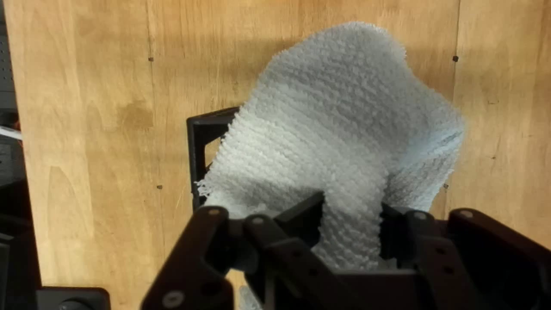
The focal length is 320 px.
The surface at (296, 259) appears at a camera distance of 0.086 meters.
The actual distance between the surface at (524, 160) and the surface at (296, 259) is close to 0.341 meters.
The distance from the camera to the surface at (40, 207) comes out to 0.357 meters.
As the crow flies, the surface at (416, 15) to the surface at (530, 42) is 0.112 meters.
